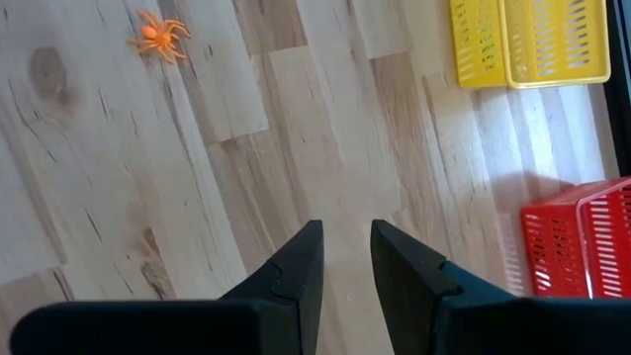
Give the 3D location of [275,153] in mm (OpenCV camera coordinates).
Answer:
(-27, -16, 219)

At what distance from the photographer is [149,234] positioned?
0.634ft

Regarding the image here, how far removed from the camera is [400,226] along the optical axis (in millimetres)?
253

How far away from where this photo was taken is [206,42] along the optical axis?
0.20 metres

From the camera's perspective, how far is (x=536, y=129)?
304mm

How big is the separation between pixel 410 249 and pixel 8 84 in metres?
0.22

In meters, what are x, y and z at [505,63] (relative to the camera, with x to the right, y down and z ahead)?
(0.130, -0.078, 0.216)

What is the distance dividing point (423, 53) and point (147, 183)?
0.738 feet

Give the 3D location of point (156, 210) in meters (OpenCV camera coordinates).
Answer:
(-0.095, 0.020, 0.194)

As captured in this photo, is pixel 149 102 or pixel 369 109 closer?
pixel 149 102

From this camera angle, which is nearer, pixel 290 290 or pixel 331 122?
pixel 290 290

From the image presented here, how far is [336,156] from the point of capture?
9.22 inches

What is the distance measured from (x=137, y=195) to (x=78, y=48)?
0.09m

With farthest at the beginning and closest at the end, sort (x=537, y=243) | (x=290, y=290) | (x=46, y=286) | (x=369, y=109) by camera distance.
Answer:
(x=537, y=243) > (x=369, y=109) > (x=46, y=286) > (x=290, y=290)

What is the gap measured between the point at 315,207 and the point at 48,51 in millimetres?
179

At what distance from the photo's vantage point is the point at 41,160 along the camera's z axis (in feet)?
0.57

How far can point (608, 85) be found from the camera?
33.3cm

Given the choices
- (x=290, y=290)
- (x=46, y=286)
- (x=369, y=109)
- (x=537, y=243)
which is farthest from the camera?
(x=537, y=243)

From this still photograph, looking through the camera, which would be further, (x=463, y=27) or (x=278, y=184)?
(x=463, y=27)

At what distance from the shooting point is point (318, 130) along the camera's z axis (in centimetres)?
22.9

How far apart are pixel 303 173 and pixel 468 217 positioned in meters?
0.15

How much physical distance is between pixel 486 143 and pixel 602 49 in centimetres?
11.0

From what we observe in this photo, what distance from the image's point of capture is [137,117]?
191 mm
